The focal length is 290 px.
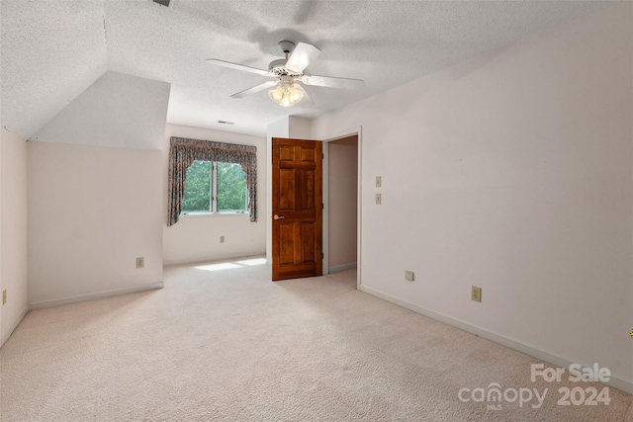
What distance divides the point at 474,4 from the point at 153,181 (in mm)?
3689

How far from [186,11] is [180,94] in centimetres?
173

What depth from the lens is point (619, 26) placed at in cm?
180

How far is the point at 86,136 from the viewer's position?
10.5 feet

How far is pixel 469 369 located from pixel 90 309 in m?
3.58

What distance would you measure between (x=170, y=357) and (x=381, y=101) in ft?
10.8

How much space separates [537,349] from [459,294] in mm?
662

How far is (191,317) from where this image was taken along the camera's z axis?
2.84 metres

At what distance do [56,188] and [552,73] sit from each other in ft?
15.4

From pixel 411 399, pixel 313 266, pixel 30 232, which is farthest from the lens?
pixel 313 266

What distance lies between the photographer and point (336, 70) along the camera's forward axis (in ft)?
9.11

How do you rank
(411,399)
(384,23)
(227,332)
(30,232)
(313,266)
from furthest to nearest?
1. (313,266)
2. (30,232)
3. (227,332)
4. (384,23)
5. (411,399)

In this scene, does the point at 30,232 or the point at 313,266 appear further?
the point at 313,266

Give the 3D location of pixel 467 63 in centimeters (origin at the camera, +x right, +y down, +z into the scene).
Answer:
(135, -132, 258)

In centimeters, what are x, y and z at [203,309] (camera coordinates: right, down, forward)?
(-120, 104, 304)

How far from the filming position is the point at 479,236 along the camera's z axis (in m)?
2.51

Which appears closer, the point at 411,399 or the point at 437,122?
the point at 411,399

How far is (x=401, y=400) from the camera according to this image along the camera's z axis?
1.69 metres

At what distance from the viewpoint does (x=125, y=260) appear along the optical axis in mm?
3514

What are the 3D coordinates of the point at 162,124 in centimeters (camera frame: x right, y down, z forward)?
(-182, -103, 341)

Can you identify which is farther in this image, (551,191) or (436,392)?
(551,191)

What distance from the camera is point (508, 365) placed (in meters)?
2.05

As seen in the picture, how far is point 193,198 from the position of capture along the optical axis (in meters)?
5.40
